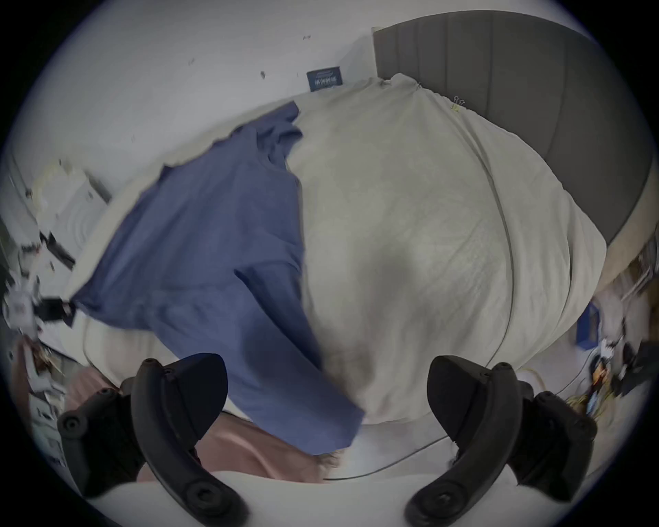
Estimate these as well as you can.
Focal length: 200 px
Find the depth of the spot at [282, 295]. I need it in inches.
Roughly 6.1 in from the viewpoint.
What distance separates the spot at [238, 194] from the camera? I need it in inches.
I'd say 8.9 in.
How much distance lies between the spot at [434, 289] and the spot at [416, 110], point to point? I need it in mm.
Roughly 346 mm in a straight line.
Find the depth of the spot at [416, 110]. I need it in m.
It's about 0.267 m away.
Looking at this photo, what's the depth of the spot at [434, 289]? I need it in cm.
It's 13.4 cm away.
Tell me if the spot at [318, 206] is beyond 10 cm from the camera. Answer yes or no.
yes
